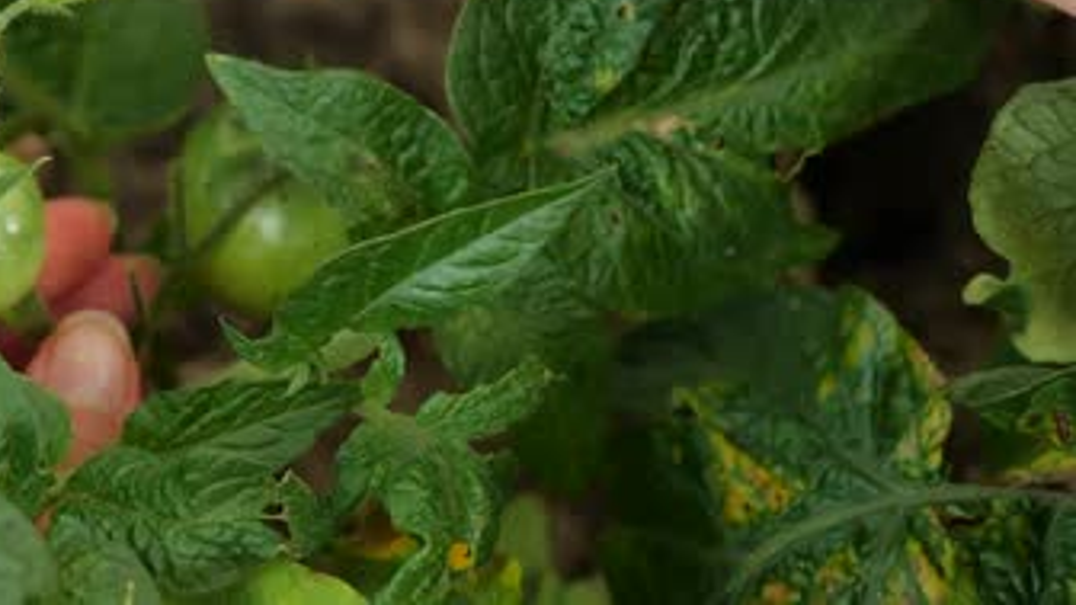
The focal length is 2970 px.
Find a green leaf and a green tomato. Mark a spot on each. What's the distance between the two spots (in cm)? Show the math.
Green leaf: at (699, 88), depth ≈ 44.6 cm
Green tomato: at (251, 219), depth ≈ 45.3 cm
Offset in the image plane ≈ 7.0 cm
Depth offset = 45.3 - 44.6 = 0.7 cm
Straight-line distance = √(offset in the image plane² + depth offset²) = √(7.0² + 0.7²) = 7.0 cm
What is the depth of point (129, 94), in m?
0.486
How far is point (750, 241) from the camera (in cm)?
44.4
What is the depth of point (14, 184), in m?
0.386
